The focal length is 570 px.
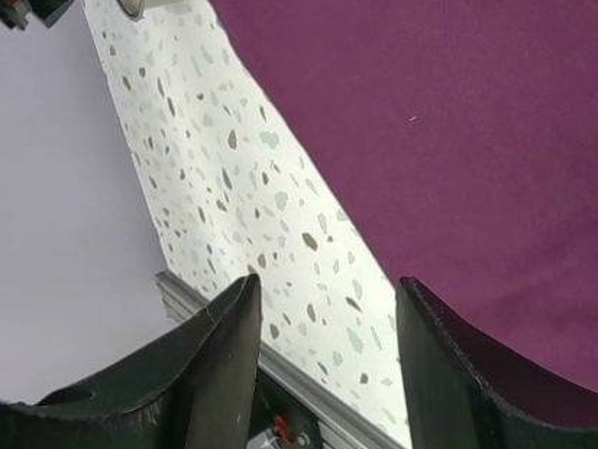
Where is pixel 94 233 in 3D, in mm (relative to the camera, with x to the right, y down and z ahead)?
(-279, 13, 796)

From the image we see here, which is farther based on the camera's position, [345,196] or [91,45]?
[91,45]

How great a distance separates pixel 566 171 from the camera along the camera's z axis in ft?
0.76

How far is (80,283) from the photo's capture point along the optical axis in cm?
80.6

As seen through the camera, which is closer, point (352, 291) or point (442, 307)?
point (442, 307)

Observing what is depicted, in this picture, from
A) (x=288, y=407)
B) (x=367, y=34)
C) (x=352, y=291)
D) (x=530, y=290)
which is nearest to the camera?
(x=530, y=290)

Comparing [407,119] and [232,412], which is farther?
[407,119]

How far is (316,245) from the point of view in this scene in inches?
17.38

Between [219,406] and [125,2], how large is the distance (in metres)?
0.41

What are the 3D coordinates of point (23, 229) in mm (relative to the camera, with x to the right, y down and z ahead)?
(-349, 6, 742)

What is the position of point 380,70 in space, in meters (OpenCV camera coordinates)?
(0.044, -0.083, 0.302)

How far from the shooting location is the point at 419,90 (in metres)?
0.28

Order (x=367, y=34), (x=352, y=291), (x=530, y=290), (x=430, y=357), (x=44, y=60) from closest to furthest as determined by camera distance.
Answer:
1. (x=430, y=357)
2. (x=530, y=290)
3. (x=367, y=34)
4. (x=352, y=291)
5. (x=44, y=60)

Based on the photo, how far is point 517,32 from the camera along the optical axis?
22.6 centimetres

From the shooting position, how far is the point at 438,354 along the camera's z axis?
0.300 ft

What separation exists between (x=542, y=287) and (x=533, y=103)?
3.57 inches

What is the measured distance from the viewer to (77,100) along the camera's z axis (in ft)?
2.41

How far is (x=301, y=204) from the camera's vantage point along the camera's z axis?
435mm

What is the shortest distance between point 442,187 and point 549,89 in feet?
0.28

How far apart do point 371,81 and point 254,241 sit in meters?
0.26

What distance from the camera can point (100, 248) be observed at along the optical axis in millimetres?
809

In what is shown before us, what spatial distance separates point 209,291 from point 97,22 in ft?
1.11

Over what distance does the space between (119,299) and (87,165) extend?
20.4 centimetres
